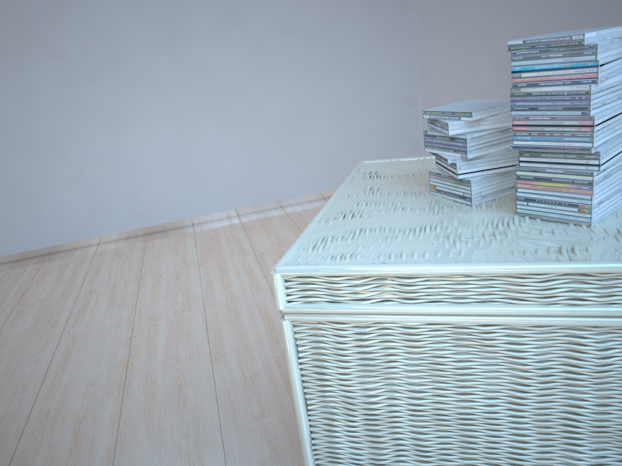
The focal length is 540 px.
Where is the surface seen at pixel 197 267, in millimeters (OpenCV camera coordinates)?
(-490, 151, 2329)

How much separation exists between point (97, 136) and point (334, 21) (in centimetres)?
135

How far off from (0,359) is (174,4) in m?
1.77

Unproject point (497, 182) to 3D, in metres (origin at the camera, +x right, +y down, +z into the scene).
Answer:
(0.36, -0.10, 1.04)

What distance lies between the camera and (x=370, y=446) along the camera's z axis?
947 mm

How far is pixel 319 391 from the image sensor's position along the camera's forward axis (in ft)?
3.10

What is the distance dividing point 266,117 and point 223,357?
5.27ft

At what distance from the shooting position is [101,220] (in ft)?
9.26

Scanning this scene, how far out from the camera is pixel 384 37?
2900 millimetres

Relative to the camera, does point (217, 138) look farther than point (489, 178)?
Yes

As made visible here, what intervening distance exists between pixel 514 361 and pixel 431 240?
0.74 feet

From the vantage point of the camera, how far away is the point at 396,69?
117 inches

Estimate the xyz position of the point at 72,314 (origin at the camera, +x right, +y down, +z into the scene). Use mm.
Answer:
(-909, 309, 2053)

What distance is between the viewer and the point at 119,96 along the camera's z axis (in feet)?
8.76

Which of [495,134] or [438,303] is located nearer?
[438,303]

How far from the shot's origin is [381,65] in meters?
2.94

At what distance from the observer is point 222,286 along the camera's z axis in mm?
2101

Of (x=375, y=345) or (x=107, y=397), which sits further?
(x=107, y=397)

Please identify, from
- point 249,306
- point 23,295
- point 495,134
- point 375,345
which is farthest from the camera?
point 23,295

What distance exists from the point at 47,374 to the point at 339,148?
6.24ft

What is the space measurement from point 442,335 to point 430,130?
1.45ft

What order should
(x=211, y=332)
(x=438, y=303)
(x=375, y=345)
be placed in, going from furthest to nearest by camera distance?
1. (x=211, y=332)
2. (x=375, y=345)
3. (x=438, y=303)

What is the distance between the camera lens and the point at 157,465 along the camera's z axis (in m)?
1.21
